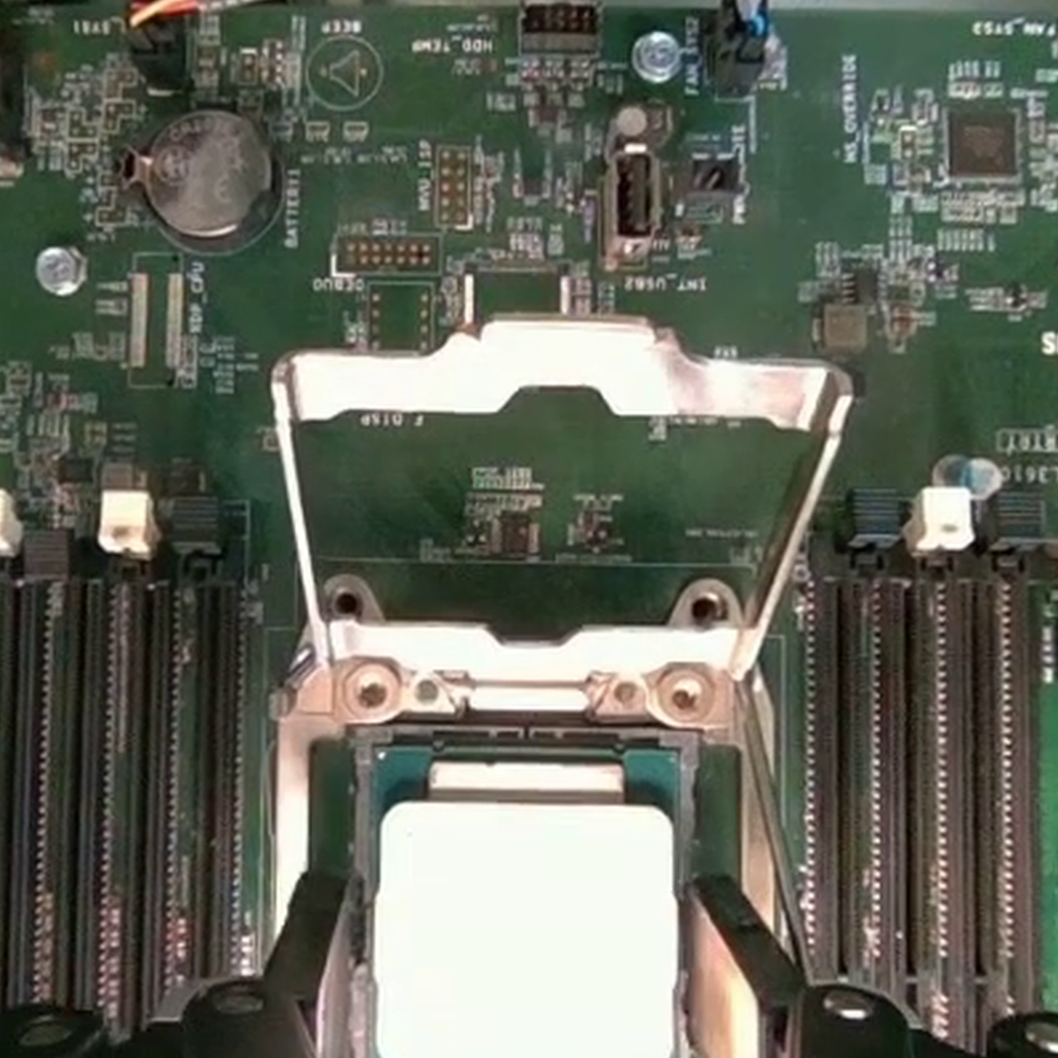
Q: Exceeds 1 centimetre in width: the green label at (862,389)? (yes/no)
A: I don't see a green label.
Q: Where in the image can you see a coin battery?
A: (208,174)
